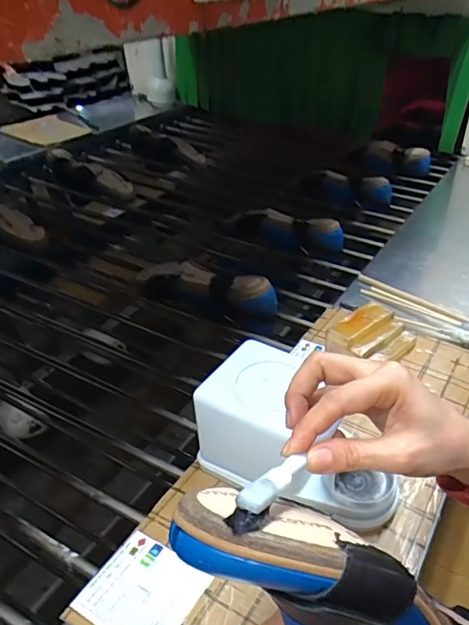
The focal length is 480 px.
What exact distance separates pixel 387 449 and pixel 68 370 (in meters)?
0.548

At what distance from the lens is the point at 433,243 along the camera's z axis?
89.9 centimetres

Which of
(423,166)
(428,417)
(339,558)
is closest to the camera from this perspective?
(339,558)

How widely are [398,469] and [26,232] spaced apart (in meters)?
0.916

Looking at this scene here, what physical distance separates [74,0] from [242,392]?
11.47 inches

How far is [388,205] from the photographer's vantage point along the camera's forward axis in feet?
3.639

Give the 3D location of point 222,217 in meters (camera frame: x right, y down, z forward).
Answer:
(-0.021, -0.219, 1.186)

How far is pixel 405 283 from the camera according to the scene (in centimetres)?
77.1

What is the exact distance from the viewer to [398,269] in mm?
810

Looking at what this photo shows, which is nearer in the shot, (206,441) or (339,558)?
(339,558)

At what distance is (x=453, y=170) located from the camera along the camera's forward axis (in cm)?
130.1

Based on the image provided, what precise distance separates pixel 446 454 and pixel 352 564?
0.095 m

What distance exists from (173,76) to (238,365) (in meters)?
1.548

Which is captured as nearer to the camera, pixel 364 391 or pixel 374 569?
pixel 374 569

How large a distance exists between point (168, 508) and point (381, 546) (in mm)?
200

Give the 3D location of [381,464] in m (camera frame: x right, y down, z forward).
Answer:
(0.084, 0.087, 0.258)

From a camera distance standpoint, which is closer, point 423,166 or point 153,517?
point 153,517

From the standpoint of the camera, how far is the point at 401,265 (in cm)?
82.2

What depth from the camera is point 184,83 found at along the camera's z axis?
5.749 feet

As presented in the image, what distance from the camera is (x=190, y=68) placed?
1.705m

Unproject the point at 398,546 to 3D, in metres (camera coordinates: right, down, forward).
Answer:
(0.147, 0.211, 0.399)

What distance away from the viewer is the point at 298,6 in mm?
455

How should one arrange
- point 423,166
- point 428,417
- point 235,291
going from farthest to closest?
point 423,166, point 235,291, point 428,417
